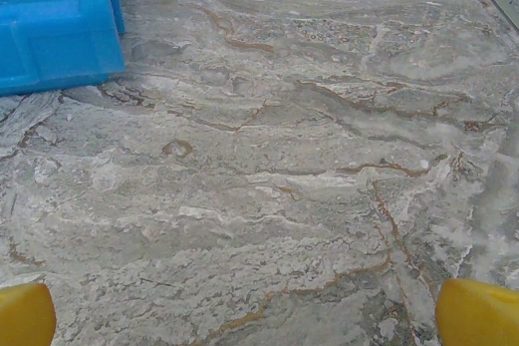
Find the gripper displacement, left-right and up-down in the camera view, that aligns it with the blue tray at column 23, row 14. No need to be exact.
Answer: 9cm left; 6cm up
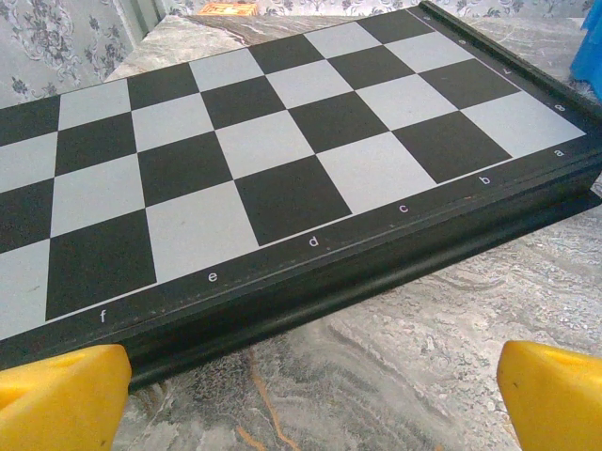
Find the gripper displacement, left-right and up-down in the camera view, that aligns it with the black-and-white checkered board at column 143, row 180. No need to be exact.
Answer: 8cm left; 2cm up
